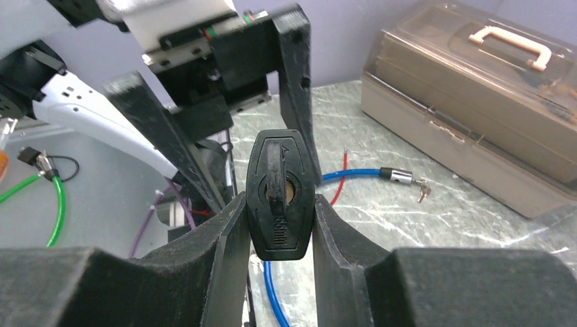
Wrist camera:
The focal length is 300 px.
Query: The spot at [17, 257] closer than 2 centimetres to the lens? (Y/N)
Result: N
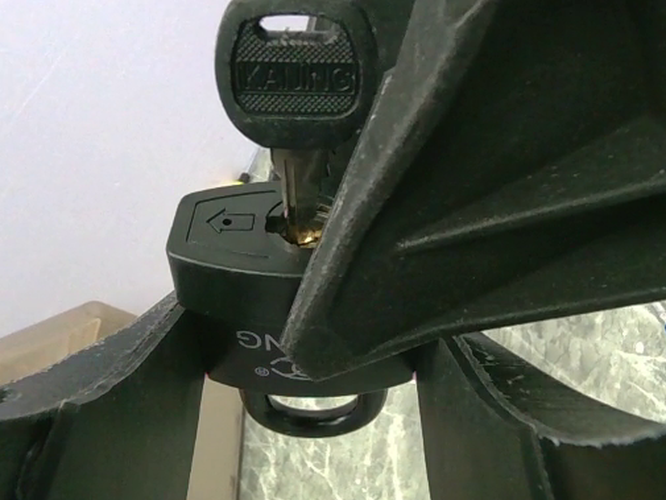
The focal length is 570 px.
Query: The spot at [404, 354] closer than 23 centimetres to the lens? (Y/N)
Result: Y
